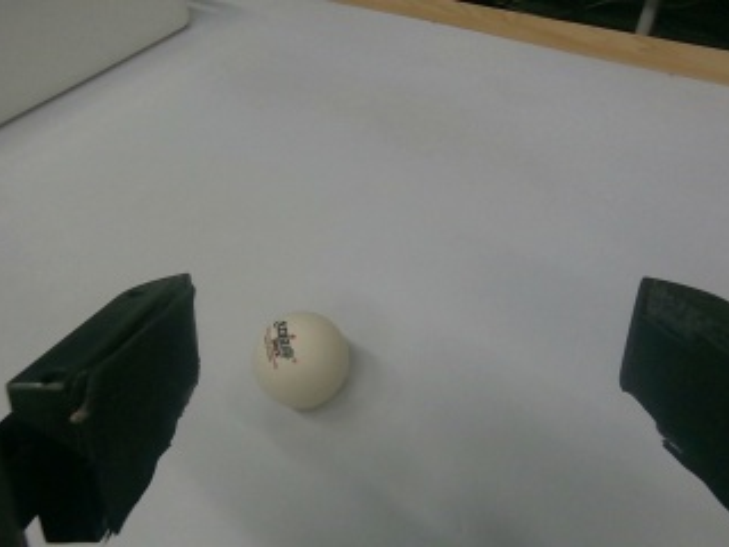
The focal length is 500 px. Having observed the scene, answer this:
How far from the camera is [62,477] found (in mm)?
62

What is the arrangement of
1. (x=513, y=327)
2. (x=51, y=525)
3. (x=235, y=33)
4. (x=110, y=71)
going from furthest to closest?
(x=235, y=33)
(x=110, y=71)
(x=513, y=327)
(x=51, y=525)

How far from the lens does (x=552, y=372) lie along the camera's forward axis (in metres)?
0.22

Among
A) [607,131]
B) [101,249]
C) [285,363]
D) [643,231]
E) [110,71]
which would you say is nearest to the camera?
[285,363]

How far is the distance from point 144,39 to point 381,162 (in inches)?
11.36

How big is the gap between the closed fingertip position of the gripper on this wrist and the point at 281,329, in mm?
95

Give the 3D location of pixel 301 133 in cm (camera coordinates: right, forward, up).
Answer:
(-4.5, 35.3, 10.0)

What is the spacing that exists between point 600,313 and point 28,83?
1.456ft

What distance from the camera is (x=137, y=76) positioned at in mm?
431

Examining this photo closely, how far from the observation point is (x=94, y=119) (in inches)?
15.26

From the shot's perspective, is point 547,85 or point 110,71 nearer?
point 547,85

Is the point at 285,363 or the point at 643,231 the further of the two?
the point at 643,231

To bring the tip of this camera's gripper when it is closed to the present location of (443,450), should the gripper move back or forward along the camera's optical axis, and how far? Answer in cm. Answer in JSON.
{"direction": "forward", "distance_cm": 8.9}

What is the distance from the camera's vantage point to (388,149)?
0.33 metres

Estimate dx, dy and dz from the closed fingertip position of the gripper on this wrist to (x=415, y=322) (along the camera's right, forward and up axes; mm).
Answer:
(17, 130, -17)

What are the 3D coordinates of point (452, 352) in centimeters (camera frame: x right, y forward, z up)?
(4.1, 23.0, -3.6)

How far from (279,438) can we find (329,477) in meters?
0.03

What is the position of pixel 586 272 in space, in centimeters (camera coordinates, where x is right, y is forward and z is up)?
(11.4, 25.4, 0.1)

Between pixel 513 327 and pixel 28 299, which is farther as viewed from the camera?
pixel 28 299

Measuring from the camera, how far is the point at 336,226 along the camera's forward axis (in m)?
0.29

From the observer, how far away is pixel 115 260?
28.4cm

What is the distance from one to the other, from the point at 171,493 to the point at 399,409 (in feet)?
0.33

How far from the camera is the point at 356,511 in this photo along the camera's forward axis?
0.19m

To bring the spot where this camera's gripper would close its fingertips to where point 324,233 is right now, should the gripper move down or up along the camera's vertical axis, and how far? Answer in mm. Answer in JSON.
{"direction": "up", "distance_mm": 29}

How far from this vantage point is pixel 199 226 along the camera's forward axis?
0.977ft

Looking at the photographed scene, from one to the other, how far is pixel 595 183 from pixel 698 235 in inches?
2.40

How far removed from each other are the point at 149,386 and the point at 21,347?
0.23m
